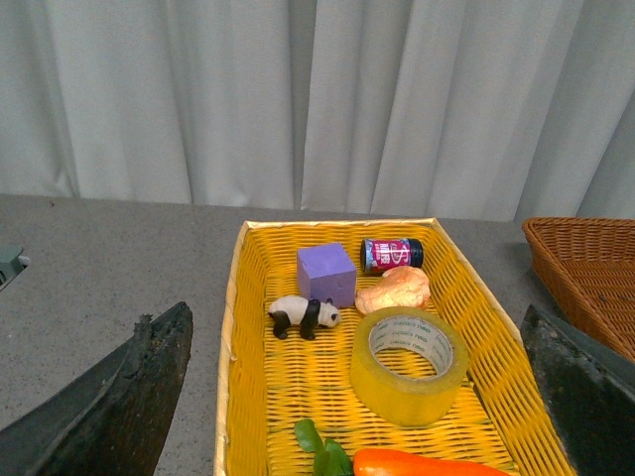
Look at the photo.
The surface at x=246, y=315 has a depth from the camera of 430 millimetres.
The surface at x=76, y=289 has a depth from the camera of 513 millimetres.
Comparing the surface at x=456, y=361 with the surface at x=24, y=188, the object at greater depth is the surface at x=24, y=188.
